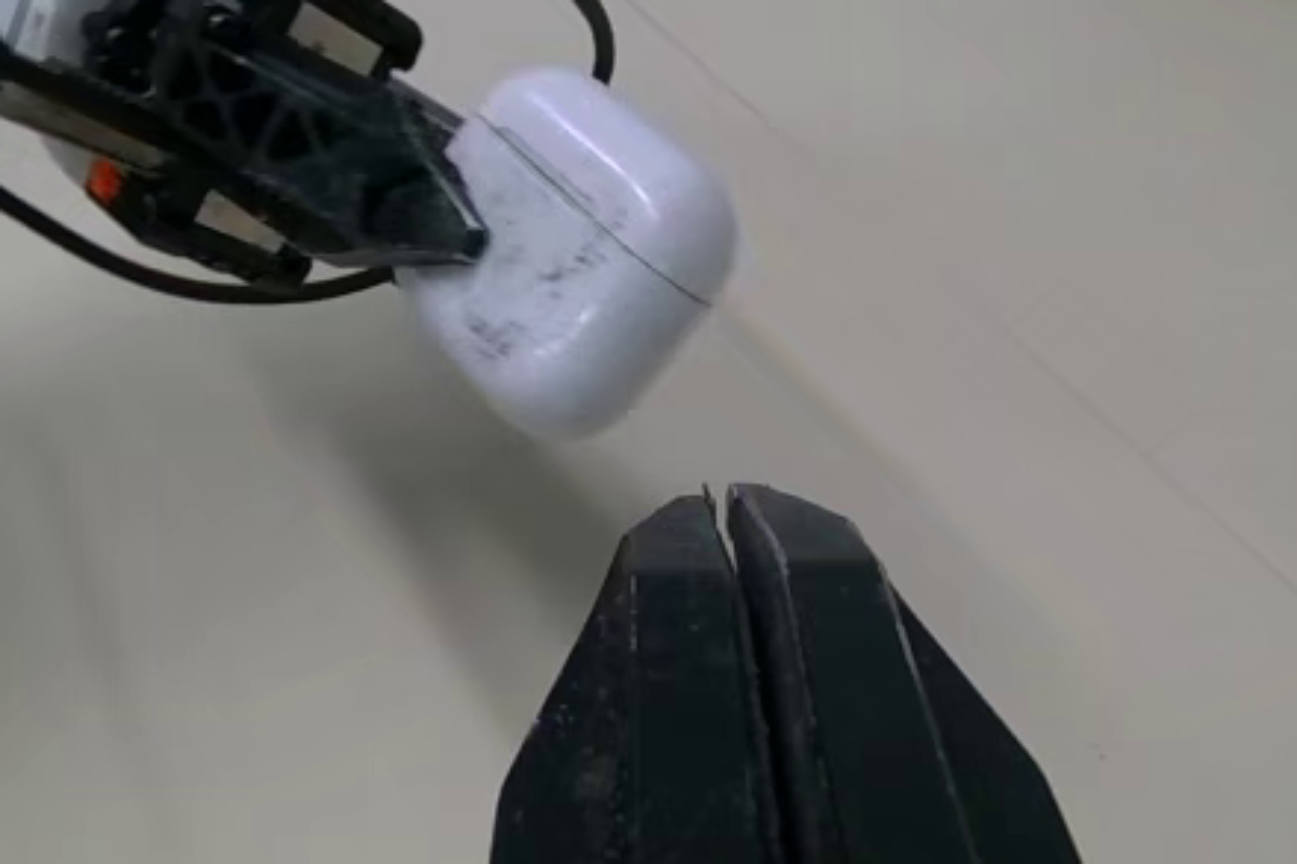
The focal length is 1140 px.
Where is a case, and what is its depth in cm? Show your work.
Pixel: (585, 278)
Edges: (459, 367), (658, 134)
Size in the image = sqrt((658 - 459)**2 + (367 - 134)**2) = 306 px
Real size ~ 4.3 cm
Depth = focal length * real size / size in the image = 1140 * 4.3 / 306 = 16.0 cm
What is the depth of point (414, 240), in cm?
17.4
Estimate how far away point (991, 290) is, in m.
0.37
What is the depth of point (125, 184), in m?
0.21
